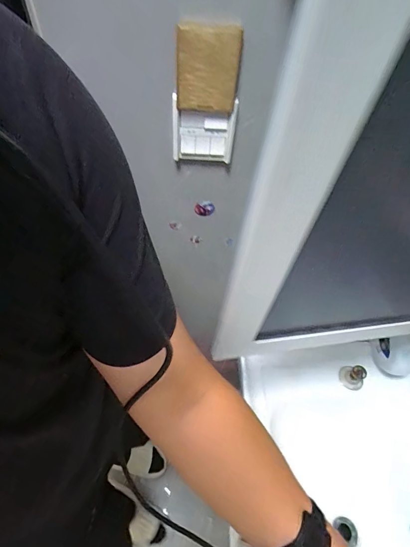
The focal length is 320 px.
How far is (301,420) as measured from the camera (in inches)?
33.83

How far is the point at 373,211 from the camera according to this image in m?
0.551

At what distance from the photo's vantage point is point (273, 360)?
0.861 meters

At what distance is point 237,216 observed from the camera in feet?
2.024

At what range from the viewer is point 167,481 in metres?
1.283

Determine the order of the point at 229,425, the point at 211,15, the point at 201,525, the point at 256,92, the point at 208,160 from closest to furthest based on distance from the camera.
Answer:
the point at 229,425, the point at 211,15, the point at 256,92, the point at 208,160, the point at 201,525

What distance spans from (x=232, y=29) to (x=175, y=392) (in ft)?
1.263

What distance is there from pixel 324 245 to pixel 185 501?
1139mm

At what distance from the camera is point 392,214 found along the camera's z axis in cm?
54.0

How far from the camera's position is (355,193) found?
1.719ft

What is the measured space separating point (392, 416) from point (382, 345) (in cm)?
18.1

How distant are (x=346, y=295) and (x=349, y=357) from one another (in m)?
0.181

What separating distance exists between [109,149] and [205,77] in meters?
0.238

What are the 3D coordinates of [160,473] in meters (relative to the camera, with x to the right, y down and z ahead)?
(-0.179, 0.805, 1.298)

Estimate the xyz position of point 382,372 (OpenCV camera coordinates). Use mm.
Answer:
(448, 248, 813)

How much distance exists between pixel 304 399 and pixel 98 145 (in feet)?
2.765

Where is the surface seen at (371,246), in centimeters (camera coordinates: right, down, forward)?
(32.4, -5.3, 62.8)

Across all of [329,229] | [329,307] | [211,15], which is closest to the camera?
[211,15]

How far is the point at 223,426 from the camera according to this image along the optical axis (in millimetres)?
306

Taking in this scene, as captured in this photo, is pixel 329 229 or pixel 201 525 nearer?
pixel 329 229

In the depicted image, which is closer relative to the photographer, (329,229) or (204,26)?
(204,26)

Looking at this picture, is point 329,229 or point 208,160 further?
point 329,229

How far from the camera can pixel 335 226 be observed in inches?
24.51
